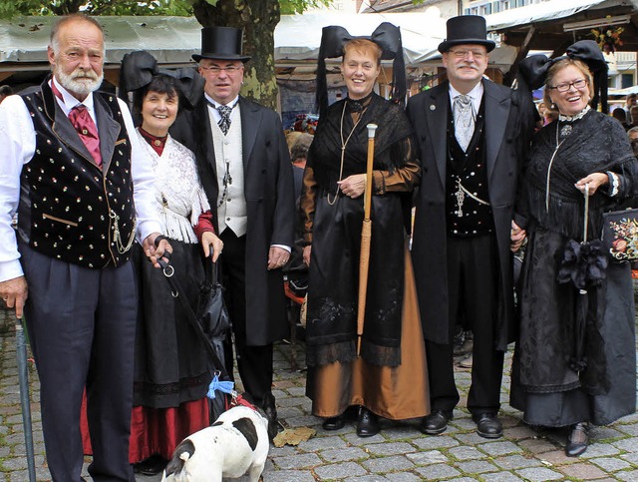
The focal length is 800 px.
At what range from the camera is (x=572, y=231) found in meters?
3.93

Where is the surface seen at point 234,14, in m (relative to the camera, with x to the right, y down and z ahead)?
(-0.66, -1.78, 6.28)

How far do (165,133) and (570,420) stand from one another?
2.45 metres

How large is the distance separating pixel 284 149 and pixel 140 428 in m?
1.54

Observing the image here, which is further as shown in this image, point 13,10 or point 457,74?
point 13,10

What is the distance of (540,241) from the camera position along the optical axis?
4.03 meters

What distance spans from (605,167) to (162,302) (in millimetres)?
2190

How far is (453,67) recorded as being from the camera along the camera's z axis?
162 inches

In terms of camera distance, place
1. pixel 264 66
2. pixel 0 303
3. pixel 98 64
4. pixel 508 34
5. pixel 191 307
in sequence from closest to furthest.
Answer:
pixel 98 64
pixel 191 307
pixel 264 66
pixel 0 303
pixel 508 34

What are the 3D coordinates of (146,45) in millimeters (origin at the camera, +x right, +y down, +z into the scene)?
(-2060, -2327, 9523)

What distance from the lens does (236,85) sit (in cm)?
404

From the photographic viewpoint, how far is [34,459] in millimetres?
3578

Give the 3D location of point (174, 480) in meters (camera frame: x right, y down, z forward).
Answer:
(-0.55, 0.92, 3.08)

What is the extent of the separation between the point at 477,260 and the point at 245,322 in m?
1.23

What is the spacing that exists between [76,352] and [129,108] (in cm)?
112

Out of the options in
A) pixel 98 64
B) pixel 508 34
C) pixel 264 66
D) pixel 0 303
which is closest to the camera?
pixel 98 64

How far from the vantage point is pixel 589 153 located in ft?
12.7

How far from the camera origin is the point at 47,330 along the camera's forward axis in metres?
2.99

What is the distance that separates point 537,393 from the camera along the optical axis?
404cm

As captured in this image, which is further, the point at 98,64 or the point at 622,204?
the point at 622,204

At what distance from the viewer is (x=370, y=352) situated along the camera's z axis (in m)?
4.18

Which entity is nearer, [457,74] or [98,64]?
[98,64]

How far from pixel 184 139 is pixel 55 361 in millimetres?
1372
